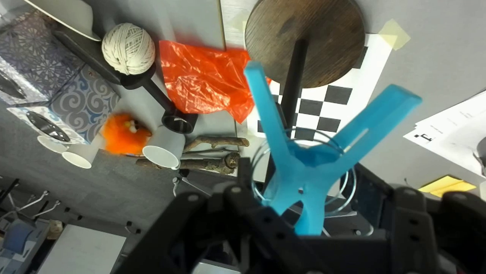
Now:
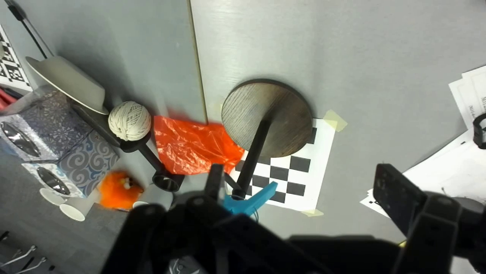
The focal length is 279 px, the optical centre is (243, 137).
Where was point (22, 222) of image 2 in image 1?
[30, 170]
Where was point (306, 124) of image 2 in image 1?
[357, 42]
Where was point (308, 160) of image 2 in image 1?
[349, 90]
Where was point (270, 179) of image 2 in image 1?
[299, 115]
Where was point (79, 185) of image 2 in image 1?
[79, 130]
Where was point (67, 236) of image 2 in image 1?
[77, 181]
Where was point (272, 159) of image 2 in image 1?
[303, 90]
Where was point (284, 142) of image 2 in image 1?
[324, 68]
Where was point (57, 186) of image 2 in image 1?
[54, 133]
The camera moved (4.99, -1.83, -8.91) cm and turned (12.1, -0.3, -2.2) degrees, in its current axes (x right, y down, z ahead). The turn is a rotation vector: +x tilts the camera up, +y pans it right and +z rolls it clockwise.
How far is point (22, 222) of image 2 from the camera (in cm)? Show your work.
Same point in image 1: (30, 170)
Lens distortion: small
Corrected for the turn = (30, 170) rotated by (-12.1, 0.3, 2.2) degrees = (20, 223)
Shift in x = 20 - 22 = -2 px, too small to triangulate
Depth ≈ 326.9 cm
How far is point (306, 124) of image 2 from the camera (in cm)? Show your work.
Same point in image 1: (357, 42)
Lens distortion: small
Corrected for the turn = (357, 42) rotated by (-12.1, 0.3, 2.2) degrees = (356, 108)
Shift in x = 356 - 306 = 50 px
Pixels from centre = 356 - 243 = 113 px
Depth = (focal length × move right - pixels from centre × move ahead) / shift = (279 × 4.99 - 113 × (-8.91)) / 50 = (1392.21 - (-1006.83)) / 50 = 2399.04 / 50 = 48.0 cm
